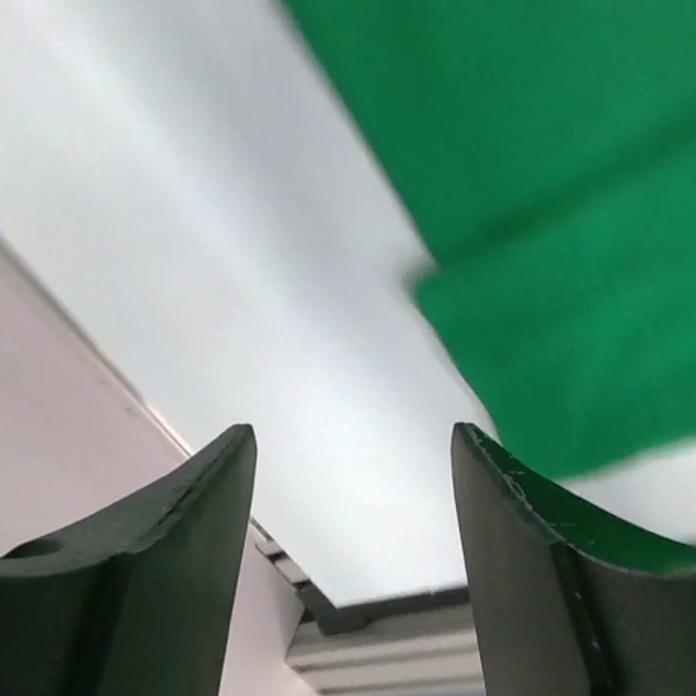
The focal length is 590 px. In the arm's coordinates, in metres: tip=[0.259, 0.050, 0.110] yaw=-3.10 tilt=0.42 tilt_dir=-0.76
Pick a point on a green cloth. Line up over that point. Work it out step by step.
Green cloth: pixel (610, 169)
Spot straight below the gripper: (430, 272)
Gap right in the picture ≈ 0.058 m
Gap up in the picture ≈ 0.044 m
Picture right, in the arm's axes = (cos(yaw), sin(yaw)) = (cos(-3.10), sin(-3.10)) = (-0.999, -0.042)
Picture up, in the arm's axes = (-sin(yaw), cos(yaw)) = (0.042, -0.999)
Move = gap right * picture right + gap up * picture up = 0.058 * (-0.999, -0.042) + 0.044 * (0.042, -0.999) = (-0.056, -0.046) m
New position = tip + move = (0.259, 0.050) + (-0.056, -0.046) = (0.203, 0.004) m
Distance to move = sqrt((-0.056)^2 + (-0.046)^2) = 0.072 m
Lined up before the move (within 0.02 m)? 0.072 >= 0.02, so no
